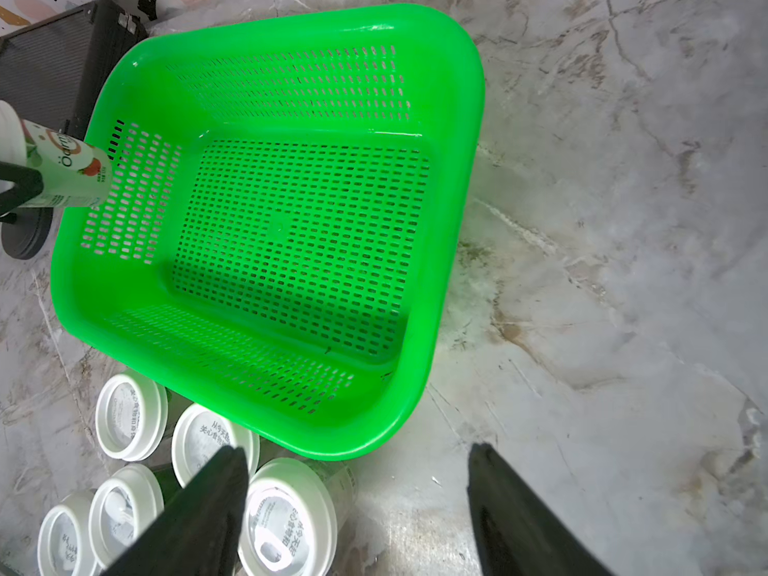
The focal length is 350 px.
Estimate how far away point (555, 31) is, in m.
0.276
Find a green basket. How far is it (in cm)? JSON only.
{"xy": [255, 271], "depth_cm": 35.2}
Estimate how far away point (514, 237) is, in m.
0.265
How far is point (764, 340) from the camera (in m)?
0.201
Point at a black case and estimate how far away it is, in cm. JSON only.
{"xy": [56, 60], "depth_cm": 48.5}
